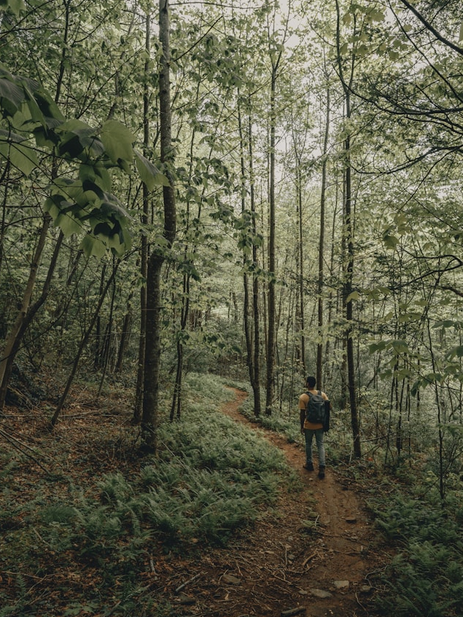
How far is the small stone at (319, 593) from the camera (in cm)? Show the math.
Opposite edges: (309, 591), (331, 596)
Physical span: about 30.1 cm
Span in pixels = sqrt((331 - 309)^2 + (596 - 591)^2) = 23 px
Focal length: about 350 px
Distance from the camera = focal length * physical span / span in pixels = 350 * 30.1 / 23 = 458.0 cm
